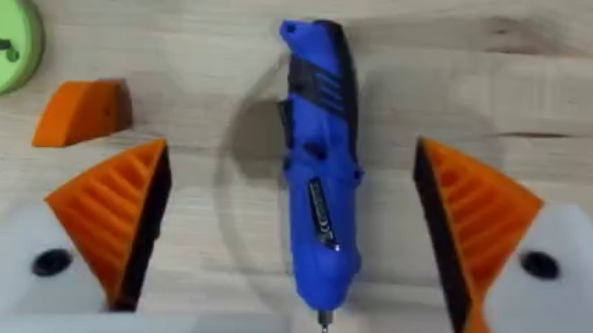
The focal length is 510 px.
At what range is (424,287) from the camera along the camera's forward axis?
398 mm

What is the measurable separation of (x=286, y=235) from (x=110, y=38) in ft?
0.65

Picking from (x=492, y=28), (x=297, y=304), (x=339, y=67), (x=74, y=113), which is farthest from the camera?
(x=297, y=304)

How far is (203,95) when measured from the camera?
376 mm

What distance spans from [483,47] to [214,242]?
247 millimetres

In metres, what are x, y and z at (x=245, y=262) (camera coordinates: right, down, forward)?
(-0.040, 0.074, 0.397)

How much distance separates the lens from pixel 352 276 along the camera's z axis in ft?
1.18

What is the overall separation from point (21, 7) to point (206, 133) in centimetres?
15.9

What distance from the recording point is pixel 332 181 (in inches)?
13.55

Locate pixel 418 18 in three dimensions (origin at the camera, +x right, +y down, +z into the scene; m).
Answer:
(0.088, -0.107, 0.364)

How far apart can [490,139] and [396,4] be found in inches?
4.75

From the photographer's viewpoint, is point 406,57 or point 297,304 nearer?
point 406,57

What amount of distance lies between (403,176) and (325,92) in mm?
95

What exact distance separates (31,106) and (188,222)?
0.15 m

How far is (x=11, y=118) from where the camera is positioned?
38.2cm

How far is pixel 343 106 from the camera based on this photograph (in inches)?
13.42

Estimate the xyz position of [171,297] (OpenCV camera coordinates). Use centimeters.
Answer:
(-9.8, 10.2, 40.3)

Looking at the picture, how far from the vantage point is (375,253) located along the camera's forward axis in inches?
15.50

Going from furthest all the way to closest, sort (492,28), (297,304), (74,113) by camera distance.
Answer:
(297,304) > (492,28) > (74,113)

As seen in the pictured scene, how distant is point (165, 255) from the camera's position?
15.64 inches

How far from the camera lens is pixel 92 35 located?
37.0cm

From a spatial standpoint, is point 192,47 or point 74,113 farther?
point 192,47
